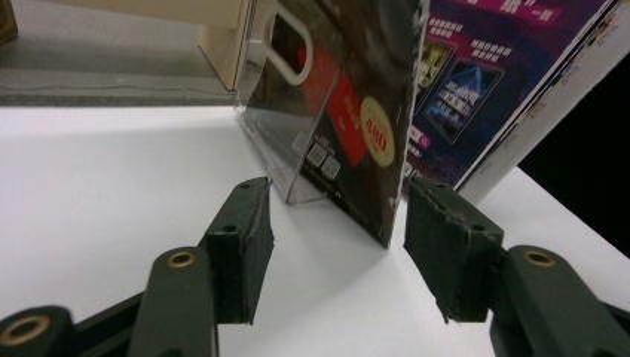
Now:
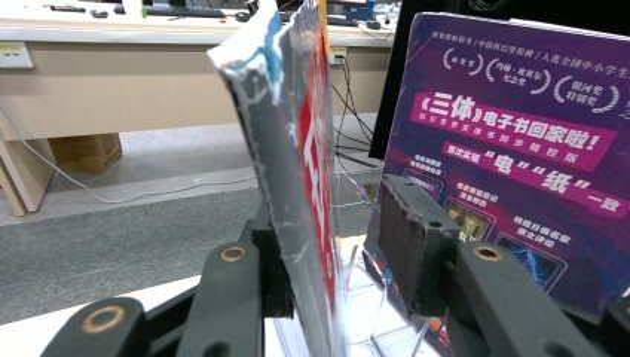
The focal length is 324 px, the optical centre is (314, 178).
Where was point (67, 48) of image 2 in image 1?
out of view
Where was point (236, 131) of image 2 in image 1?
[168, 38]
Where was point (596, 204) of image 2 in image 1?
[536, 17]
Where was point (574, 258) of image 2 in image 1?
[510, 65]
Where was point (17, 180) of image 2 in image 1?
out of view
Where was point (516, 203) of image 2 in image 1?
[476, 28]
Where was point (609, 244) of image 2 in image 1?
[537, 48]
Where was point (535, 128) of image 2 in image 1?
out of view
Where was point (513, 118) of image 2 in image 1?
out of view
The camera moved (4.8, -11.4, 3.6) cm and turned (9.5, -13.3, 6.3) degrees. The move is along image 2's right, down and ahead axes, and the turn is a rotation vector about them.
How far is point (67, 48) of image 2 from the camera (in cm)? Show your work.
Same point in image 1: out of view, so can't triangulate
Depth ≈ 107.8 cm
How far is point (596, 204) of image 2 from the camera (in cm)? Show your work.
Same point in image 1: (536, 17)
Lens distortion: small
With the camera's turn undone = (536, 17) rotated by (-9.5, 13.3, -6.3) degrees = (623, 25)
Disparity in y = 25 − 204 = -179 px
Pixels from centre = 25 − 178 = -153 px
Depth = (focal length × move down − pixels from centre × move ahead) ÷ disparity = (324 × (-11.4) − (-153) × 3.6) ÷ (-179) = (-3693.6 − (-550.8)) ÷ (-179) = -3142.8 ÷ (-179) = 17.6 cm
